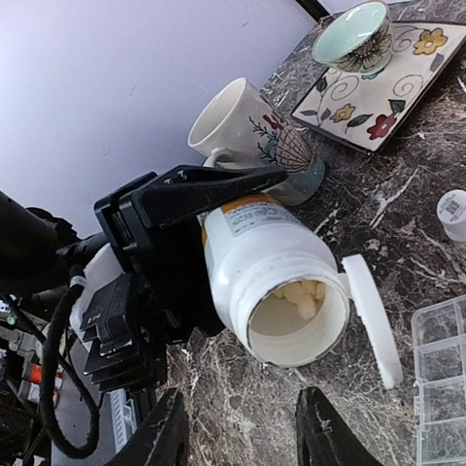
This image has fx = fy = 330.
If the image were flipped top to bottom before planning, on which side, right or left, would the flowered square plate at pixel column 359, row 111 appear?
right
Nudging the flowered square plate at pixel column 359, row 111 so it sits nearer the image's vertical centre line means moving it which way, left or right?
left
